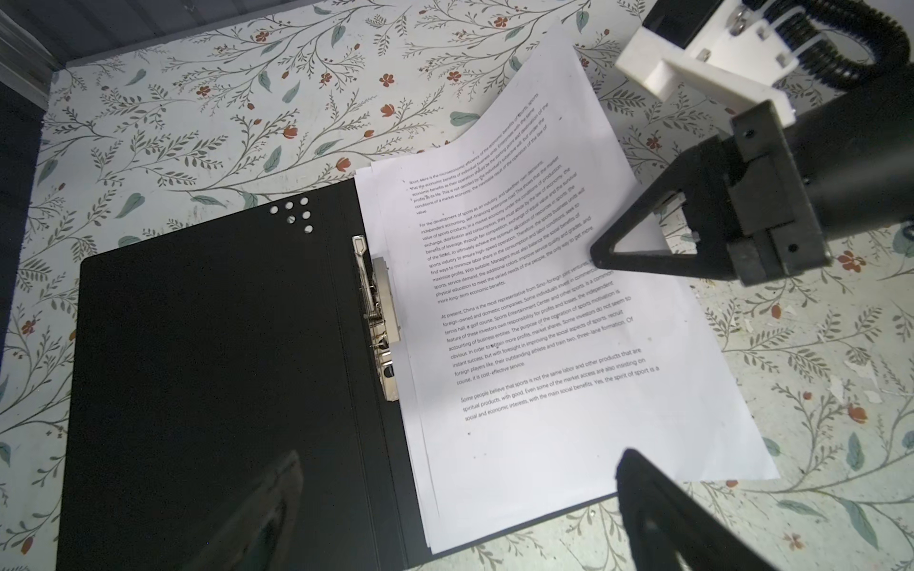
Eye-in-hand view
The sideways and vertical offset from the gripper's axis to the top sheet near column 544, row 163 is 7.6 cm right and 5.3 cm up.
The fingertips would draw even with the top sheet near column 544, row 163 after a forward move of 21.9 cm.
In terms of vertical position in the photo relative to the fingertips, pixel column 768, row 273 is further up.
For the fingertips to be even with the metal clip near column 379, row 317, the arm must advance 16.5 cm.
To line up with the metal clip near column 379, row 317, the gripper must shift left.
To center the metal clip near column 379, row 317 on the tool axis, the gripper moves 6.1 cm left and 5.2 cm down.
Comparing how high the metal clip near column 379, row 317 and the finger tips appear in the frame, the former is higher.
